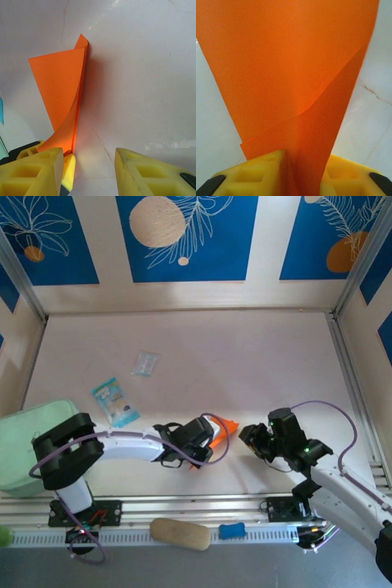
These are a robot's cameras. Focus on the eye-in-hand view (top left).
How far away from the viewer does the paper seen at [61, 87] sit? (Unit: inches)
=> That's 6.8 in.
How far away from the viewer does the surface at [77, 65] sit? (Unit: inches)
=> That's 5.9 in.
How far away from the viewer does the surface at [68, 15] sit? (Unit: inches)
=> That's 5.9 in.
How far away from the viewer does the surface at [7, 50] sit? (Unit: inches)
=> That's 10.4 in.
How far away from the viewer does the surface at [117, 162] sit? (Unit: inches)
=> That's 3.4 in.
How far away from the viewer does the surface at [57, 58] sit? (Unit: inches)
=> That's 6.5 in.
